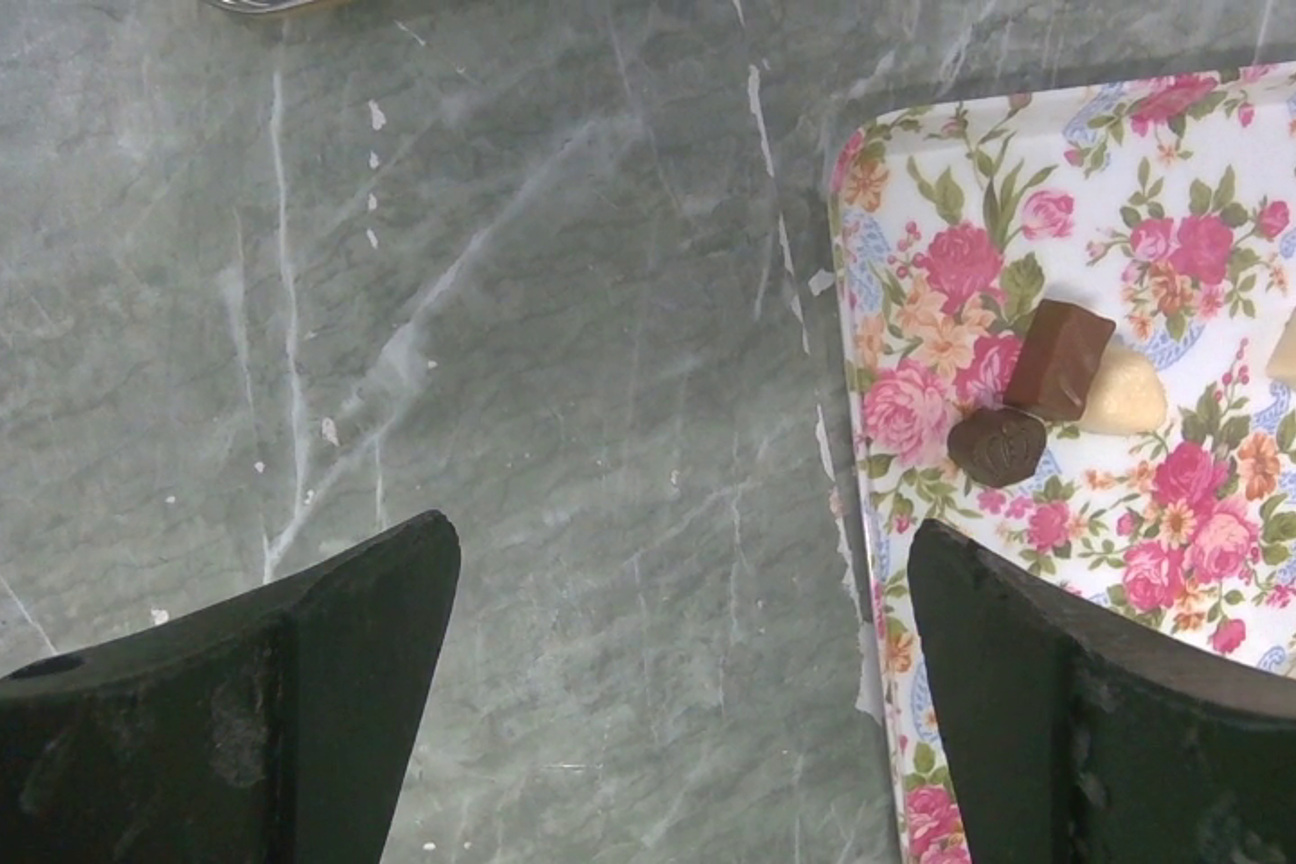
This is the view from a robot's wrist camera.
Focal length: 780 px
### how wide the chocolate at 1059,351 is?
2.3cm.

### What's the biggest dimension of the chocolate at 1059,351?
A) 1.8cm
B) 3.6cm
B

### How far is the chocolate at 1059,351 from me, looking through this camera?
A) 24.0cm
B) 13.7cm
A

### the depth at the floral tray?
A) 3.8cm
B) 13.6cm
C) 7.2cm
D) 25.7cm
D

